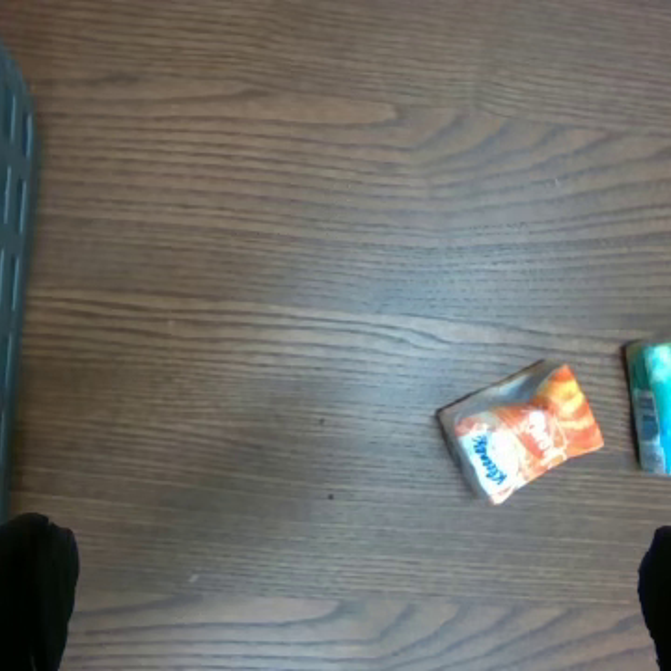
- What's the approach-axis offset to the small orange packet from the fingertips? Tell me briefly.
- 193 mm from the fingertips.
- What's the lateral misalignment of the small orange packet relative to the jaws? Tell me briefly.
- Just about 89 mm right.
